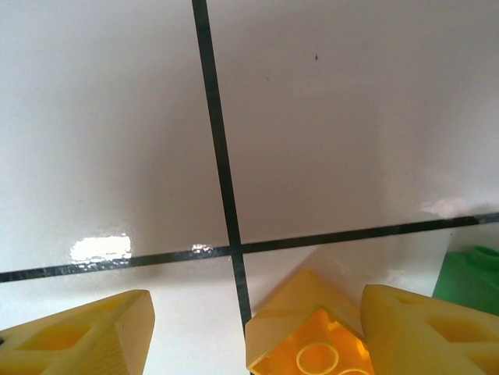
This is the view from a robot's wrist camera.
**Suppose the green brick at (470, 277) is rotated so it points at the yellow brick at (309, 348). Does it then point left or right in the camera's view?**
left

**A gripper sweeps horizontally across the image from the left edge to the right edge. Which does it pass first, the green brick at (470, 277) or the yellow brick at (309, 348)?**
the yellow brick

